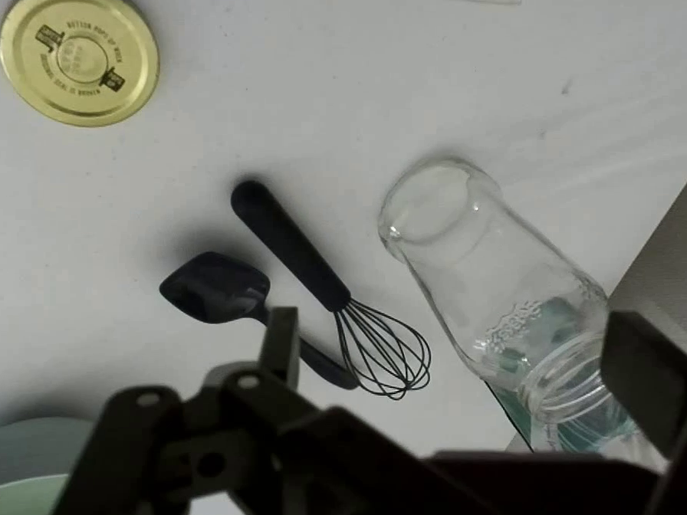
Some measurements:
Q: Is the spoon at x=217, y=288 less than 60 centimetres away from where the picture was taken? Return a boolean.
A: True
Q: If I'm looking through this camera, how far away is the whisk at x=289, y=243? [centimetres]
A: It's roughly 36.3 centimetres from the lens.
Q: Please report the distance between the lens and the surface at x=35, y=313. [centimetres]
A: I'd estimate 34.7 centimetres.
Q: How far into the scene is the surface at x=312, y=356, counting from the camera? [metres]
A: Approximately 0.465 metres.
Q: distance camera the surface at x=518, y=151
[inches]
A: Close to 16.1 inches.
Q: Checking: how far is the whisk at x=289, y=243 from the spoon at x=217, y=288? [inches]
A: approx 2.1 inches
